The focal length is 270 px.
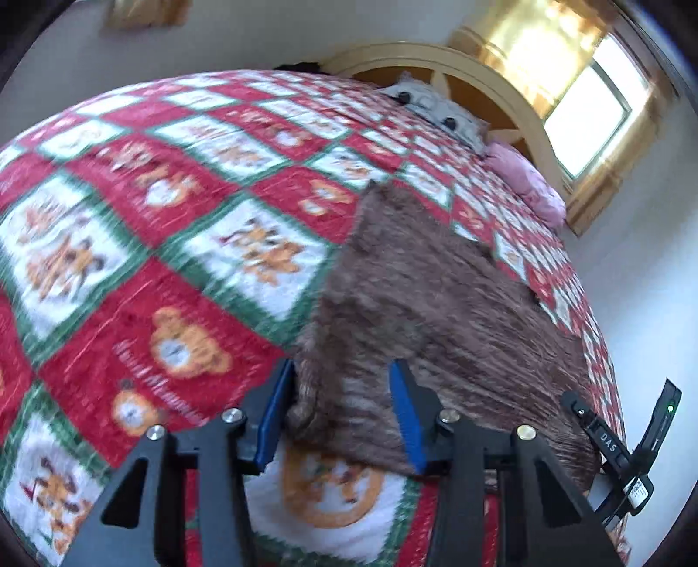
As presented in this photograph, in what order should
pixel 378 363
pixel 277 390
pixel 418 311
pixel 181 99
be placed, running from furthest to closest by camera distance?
pixel 181 99 → pixel 418 311 → pixel 378 363 → pixel 277 390

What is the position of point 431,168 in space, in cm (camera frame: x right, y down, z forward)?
(16.7, -23.7, 43.3)

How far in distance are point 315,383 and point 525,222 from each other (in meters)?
0.870

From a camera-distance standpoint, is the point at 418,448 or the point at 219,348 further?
the point at 219,348

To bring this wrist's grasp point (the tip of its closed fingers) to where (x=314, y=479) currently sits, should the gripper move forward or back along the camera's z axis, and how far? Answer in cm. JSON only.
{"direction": "back", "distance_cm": 3.7}

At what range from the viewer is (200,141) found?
19.9 centimetres

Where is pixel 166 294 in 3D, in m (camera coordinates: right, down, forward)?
(-0.087, -0.001, 0.112)

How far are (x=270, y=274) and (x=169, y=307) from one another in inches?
2.41

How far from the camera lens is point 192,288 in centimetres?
12.1

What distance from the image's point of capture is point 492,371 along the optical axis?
17.0 centimetres

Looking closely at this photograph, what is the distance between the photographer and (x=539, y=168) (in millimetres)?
1198

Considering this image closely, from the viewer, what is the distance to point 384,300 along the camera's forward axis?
157mm

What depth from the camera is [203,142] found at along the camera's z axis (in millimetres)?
201

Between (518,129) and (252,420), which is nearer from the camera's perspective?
(252,420)

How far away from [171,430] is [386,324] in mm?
122

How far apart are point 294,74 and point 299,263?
852 mm

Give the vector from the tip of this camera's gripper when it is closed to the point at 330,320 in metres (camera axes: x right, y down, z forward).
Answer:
(-0.005, -0.023, 0.005)

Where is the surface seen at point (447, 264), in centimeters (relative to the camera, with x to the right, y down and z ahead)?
(9.6, -2.9, 22.6)

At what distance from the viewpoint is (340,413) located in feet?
0.380

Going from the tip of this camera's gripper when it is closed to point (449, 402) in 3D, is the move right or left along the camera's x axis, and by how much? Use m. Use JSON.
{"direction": "right", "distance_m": 0.067}

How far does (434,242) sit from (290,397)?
19.4 cm

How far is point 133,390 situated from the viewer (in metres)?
0.081

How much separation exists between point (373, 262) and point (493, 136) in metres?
1.682

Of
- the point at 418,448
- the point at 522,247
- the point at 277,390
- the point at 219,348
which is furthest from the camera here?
the point at 522,247

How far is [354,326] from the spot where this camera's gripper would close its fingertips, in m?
0.023

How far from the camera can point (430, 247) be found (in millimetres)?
227

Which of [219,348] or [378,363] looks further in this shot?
[378,363]
